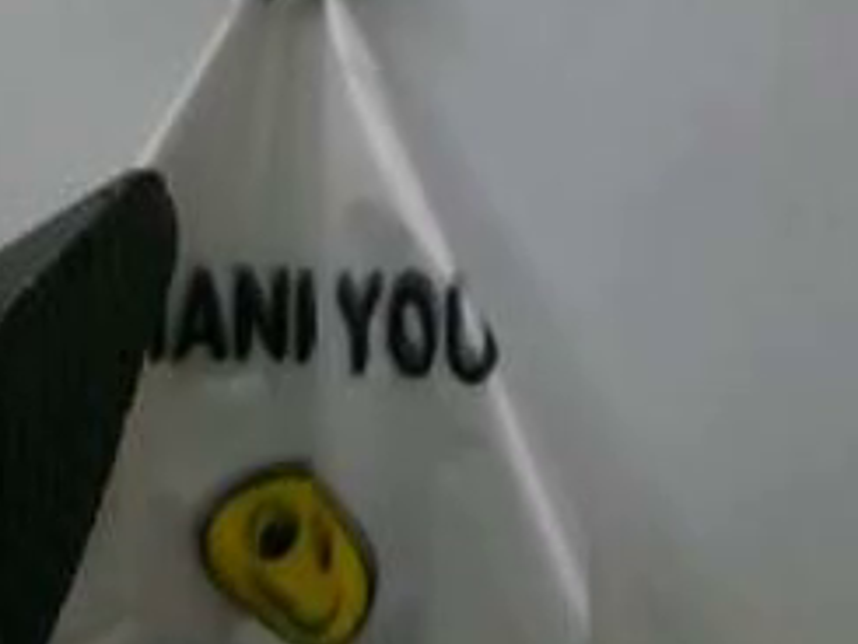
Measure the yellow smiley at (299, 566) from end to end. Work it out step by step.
Real size ~ 8.8 cm
Opposite edges: (228, 488), (358, 631)
Size in pixels = sqrt((358 - 228)**2 + (631 - 488)**2) = 193 px
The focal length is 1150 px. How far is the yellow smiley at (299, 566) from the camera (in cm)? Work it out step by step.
Depth = focal length * real size / size in pixels = 1150 * 8.8 / 193 = 52.4 cm
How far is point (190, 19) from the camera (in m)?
0.554
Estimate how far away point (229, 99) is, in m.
0.525
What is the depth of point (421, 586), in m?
0.494
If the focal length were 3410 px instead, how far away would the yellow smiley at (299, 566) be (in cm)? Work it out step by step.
Depth = focal length * real size / size in pixels = 3410 * 8.8 / 193 = 155.5 cm
